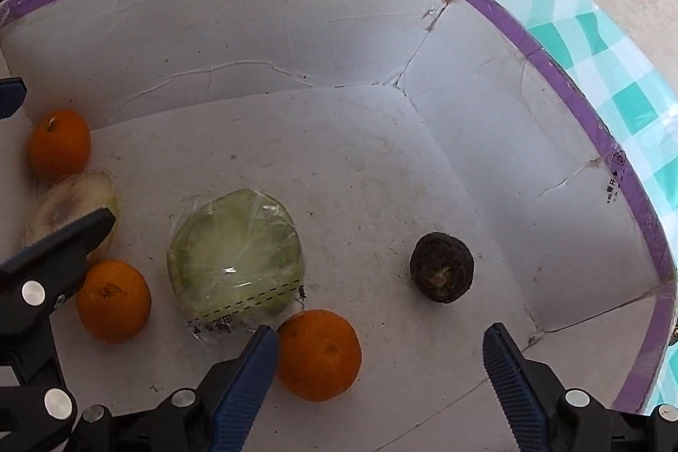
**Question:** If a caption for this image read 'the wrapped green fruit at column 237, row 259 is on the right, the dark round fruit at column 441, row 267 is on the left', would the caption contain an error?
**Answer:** yes

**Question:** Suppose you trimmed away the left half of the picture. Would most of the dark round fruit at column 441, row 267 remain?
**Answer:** yes

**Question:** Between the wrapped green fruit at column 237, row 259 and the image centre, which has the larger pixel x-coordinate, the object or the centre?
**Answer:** the centre

